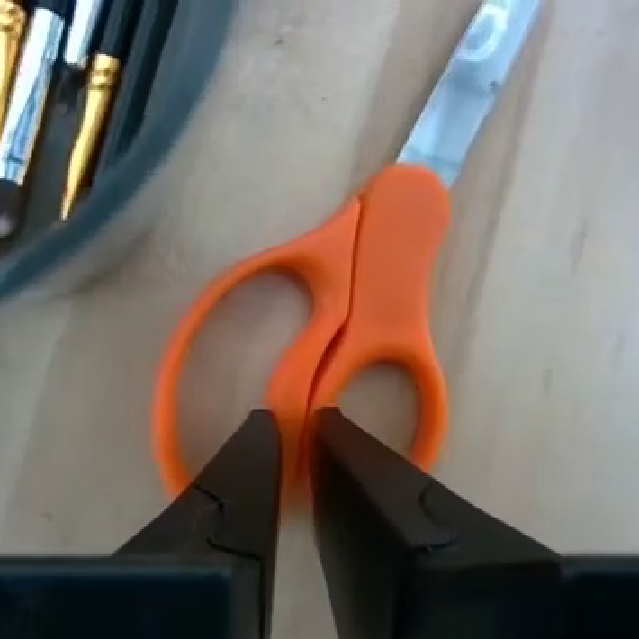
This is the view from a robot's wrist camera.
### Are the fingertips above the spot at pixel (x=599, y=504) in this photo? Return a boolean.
True

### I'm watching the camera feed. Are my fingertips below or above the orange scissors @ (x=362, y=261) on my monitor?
Below

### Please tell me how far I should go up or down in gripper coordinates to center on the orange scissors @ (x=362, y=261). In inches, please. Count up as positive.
1.2

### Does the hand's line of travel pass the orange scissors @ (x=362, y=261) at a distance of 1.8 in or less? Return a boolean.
True

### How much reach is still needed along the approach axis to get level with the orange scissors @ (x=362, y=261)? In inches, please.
0.3

